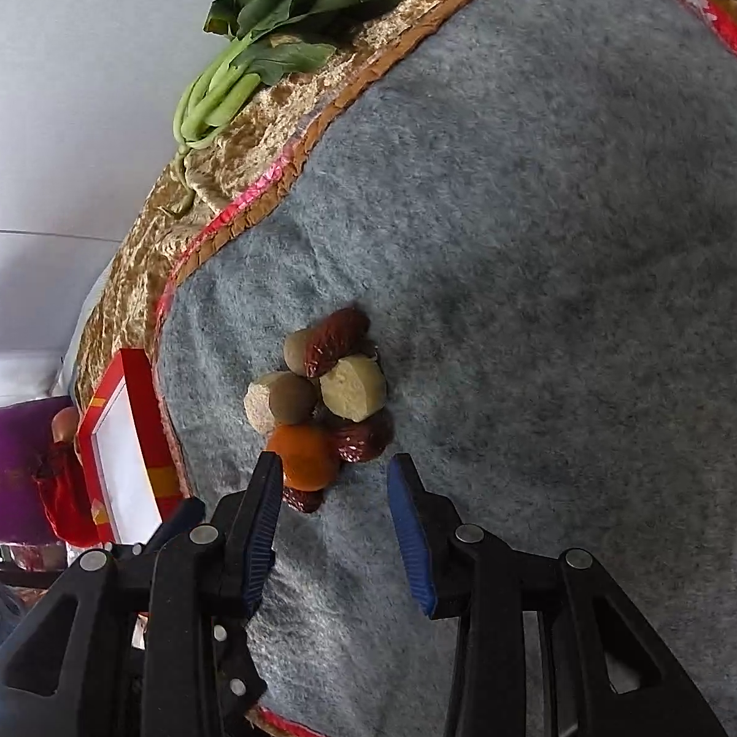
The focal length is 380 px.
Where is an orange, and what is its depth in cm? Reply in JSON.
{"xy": [305, 448], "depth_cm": 16.5}
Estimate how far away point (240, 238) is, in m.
0.203
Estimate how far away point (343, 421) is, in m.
0.167
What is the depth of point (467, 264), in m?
0.121
